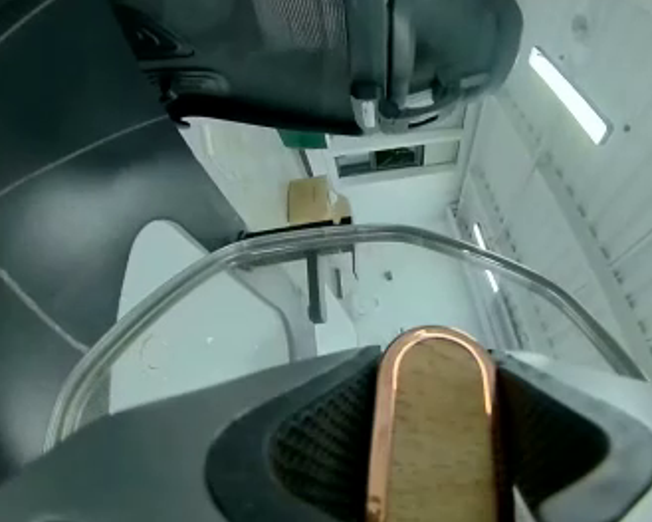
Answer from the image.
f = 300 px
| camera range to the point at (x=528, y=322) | 336 centimeters |
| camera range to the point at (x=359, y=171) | 482 centimeters |
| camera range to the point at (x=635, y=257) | 149 centimeters |
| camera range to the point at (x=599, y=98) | 143 centimeters |
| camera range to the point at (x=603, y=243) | 185 centimeters |
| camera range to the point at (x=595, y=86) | 143 centimeters |
